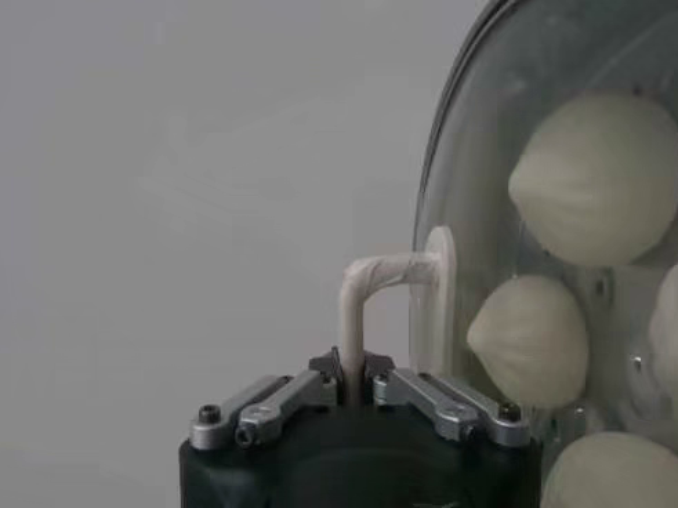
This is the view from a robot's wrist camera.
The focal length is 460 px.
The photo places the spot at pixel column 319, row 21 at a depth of 20.2 inches.
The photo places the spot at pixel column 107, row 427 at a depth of 17.0 inches.
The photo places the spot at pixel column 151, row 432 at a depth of 17.3 inches.
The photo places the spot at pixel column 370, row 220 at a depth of 19.7 inches.
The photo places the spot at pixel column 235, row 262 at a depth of 18.6 inches.
